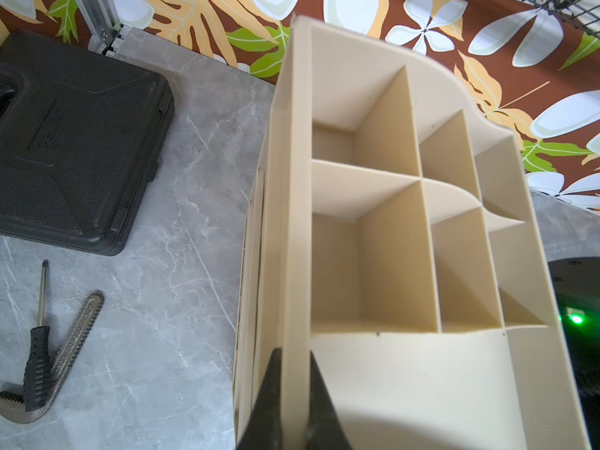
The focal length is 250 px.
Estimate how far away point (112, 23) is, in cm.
42.9
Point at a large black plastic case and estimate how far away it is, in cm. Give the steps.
Pixel: (48, 143)
Edges: (19, 237), (78, 47)
Span in the image = √((78 - 19)² + (237 - 47)²) = 199 px
True span ≈ 23.1 cm
Distance = focal length · true span / span in the image = 250 · 23.1 / 199 = 29.0 cm
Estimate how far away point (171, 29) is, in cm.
43.6
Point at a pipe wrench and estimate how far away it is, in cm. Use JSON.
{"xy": [64, 351], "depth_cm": 27.7}
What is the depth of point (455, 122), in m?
0.157
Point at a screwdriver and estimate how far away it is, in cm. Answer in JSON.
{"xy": [37, 342], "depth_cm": 26.5}
